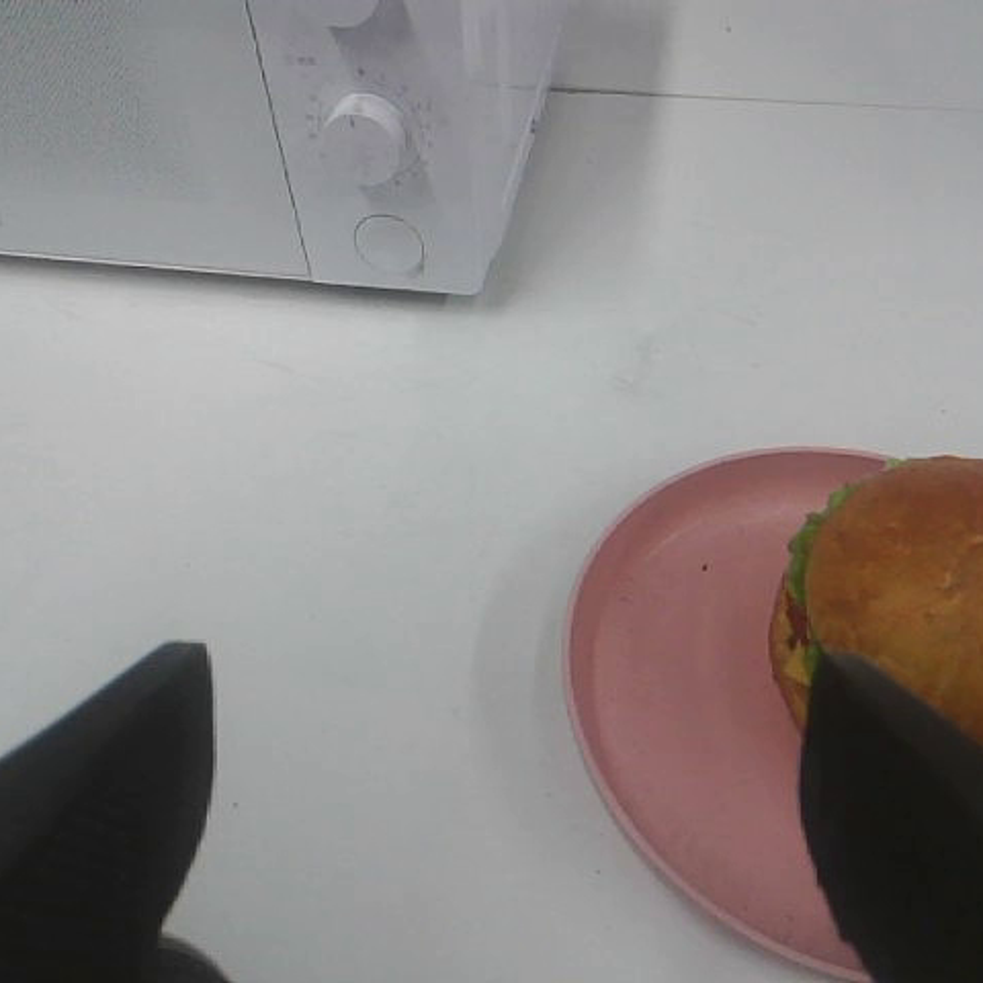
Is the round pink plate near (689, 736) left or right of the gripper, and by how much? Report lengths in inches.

Right 2.6 inches

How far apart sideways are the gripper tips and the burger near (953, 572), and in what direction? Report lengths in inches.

Right 5.3 inches

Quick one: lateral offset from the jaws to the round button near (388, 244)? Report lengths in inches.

Left 2.2 inches

